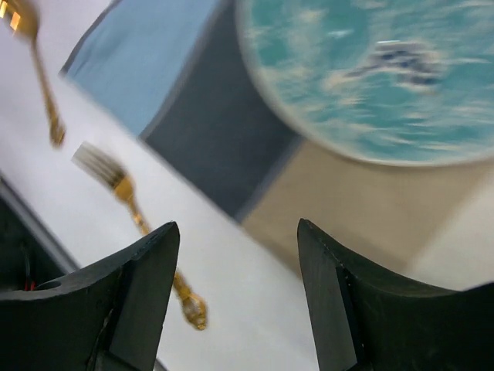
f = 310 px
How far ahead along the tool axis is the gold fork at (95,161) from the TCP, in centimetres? 14.5 centimetres
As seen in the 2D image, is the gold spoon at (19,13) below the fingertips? no
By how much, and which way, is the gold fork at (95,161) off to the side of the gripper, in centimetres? left by 15.5 centimetres
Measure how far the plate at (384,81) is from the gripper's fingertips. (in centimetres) 12.4 centimetres
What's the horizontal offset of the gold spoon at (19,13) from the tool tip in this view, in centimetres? left by 25.3 centimetres
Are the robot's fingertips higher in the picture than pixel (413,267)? yes
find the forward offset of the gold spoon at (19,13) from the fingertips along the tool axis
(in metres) 0.292 metres
